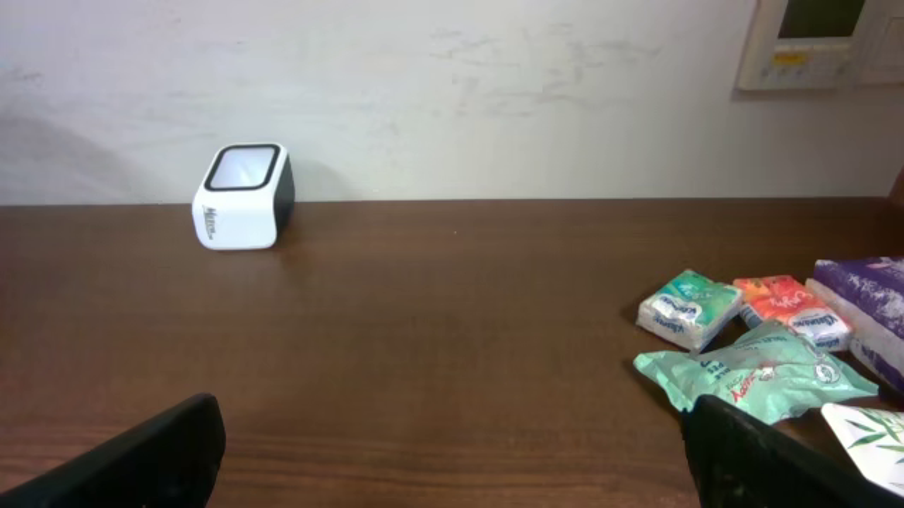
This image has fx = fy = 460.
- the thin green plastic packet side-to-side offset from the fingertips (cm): right 20.6
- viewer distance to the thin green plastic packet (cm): 29.1
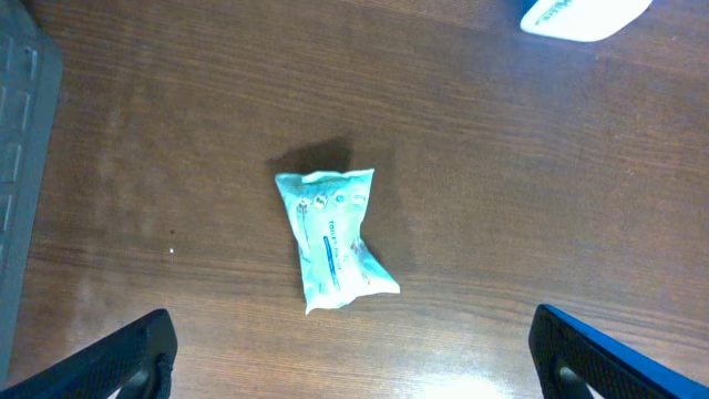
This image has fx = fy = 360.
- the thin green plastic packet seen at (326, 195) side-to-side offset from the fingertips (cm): left 2.3
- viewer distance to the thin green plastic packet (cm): 29.2
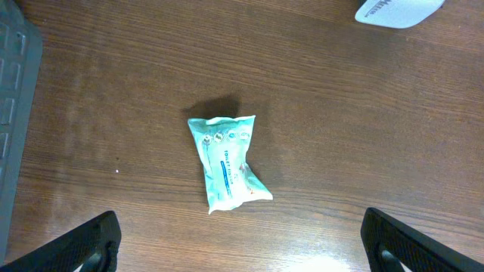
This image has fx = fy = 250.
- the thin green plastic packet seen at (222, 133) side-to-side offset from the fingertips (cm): left 2.3
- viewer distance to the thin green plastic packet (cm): 29.1
